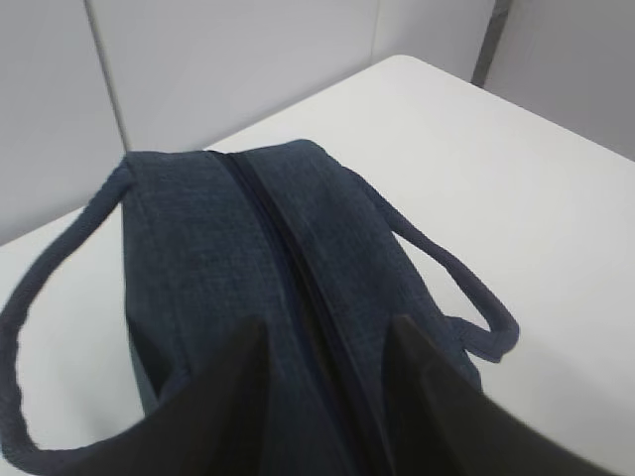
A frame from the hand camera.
Give the depth of pixel (466, 44) relative to the camera.
(A) 394 mm
(B) 184 mm
(C) 844 mm

C

depth check: pixel (63, 228) vs pixel (485, 392), which is farther
(A) pixel (485, 392)
(B) pixel (63, 228)

B

If I'm looking through this camera, how far away is pixel (68, 290)?
(A) 191 mm
(B) 903 mm
(C) 415 mm
(D) 1966 mm

C

Which is the more faraway one, pixel (607, 73) or pixel (135, 63)?
(A) pixel (607, 73)
(B) pixel (135, 63)

A

Work out how far pixel (135, 63) is from pixel (221, 123).
(A) 48 mm
(B) 130 mm
(C) 79 mm

B

